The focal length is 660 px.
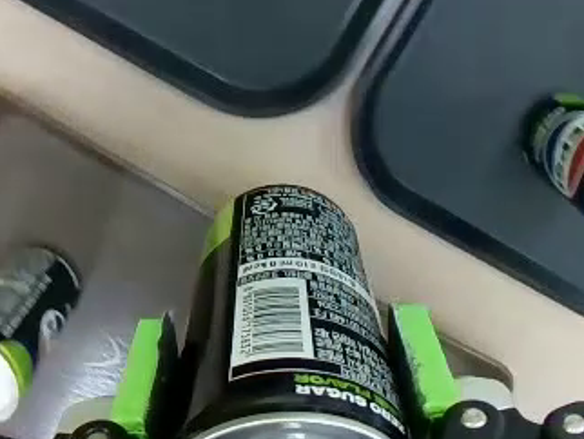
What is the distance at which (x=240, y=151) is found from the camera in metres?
0.370

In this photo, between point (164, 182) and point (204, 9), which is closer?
point (204, 9)

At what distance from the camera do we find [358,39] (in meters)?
0.346

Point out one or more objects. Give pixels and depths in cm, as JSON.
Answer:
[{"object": "dark drink can", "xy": [289, 327], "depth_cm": 13.8}]

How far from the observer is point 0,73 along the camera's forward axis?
349 mm

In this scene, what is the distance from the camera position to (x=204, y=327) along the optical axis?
0.154m

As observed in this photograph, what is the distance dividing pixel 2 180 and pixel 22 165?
1.7cm

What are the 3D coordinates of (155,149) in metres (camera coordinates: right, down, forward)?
(-0.078, -0.039, 0.369)

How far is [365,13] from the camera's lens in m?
0.341

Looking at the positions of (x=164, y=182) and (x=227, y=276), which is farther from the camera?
(x=164, y=182)

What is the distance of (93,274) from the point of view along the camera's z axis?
397 millimetres

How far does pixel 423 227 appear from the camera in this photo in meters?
0.383

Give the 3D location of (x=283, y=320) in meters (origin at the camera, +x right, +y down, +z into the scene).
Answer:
(-0.002, 0.022, 0.141)

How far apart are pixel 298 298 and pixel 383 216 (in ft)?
0.804

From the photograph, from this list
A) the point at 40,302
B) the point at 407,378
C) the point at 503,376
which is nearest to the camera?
the point at 407,378

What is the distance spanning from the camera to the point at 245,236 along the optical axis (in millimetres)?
182

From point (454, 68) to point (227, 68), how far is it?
0.127 m

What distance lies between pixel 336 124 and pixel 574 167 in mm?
133
